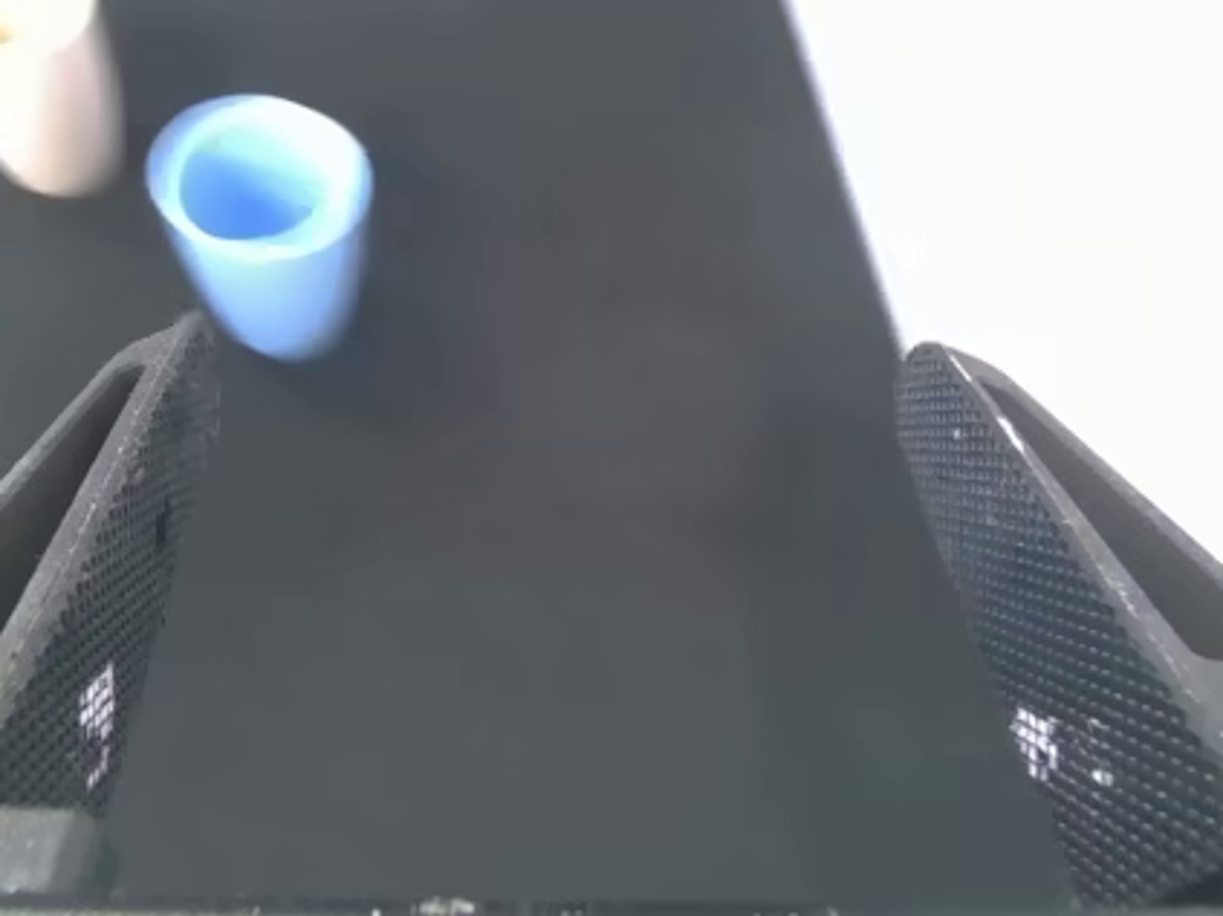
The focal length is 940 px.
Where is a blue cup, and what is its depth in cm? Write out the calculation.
Location: (255, 169)
Opposite edges: (220, 100), (337, 336)
Size in pixels = sqrt((337 - 220)^2 + (336 - 100)^2) = 263 px
Physical size ≈ 11.3 cm
Depth = focal length * physical size / size in pixels = 940 * 11.3 / 263 = 40.4 cm
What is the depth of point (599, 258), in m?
0.496
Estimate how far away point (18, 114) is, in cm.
42.4
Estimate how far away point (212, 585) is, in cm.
40.0
